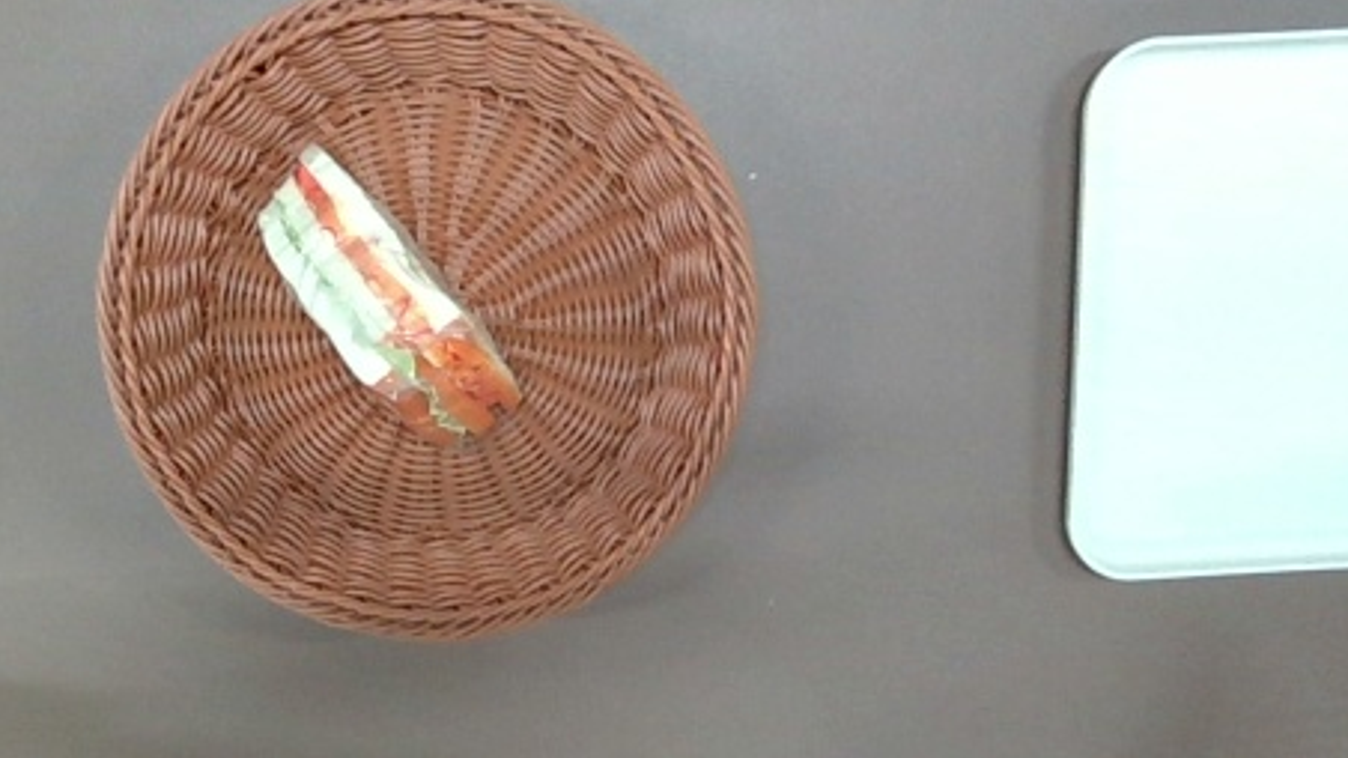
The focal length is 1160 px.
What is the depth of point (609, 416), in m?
0.567
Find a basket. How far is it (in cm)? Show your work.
Position in the image: (514, 135)
Opposite edges: (104, 254), (745, 361)
Size in pixels = √((745 − 104)² + (361 − 254)²) = 650 px
Real size ≈ 28.9 cm
Distance = focal length × real size ÷ size in pixels = 1160 × 28.9 ÷ 650 = 51.6 cm
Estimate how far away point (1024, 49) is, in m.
0.547
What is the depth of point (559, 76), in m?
0.515
